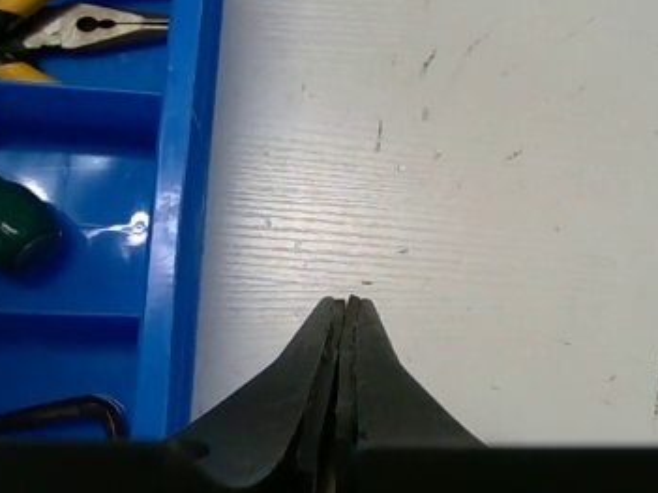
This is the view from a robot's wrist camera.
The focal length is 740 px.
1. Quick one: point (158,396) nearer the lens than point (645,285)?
yes
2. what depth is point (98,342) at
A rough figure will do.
~32 cm
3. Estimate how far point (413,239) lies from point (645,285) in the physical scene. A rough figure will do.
~11 cm
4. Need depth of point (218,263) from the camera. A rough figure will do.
~32 cm
